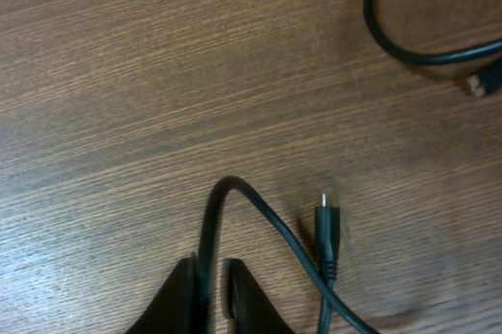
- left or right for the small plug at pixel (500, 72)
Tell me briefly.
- I'm going with right.
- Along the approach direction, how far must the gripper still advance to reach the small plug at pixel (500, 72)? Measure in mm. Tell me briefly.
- 113 mm in the pointing direction.
